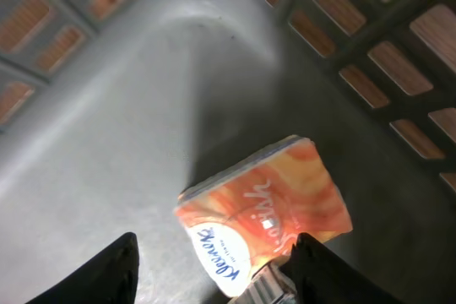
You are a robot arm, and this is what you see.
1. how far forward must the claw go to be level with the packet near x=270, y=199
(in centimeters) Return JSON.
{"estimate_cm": 3.2}
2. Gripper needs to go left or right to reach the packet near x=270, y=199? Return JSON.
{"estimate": "right"}
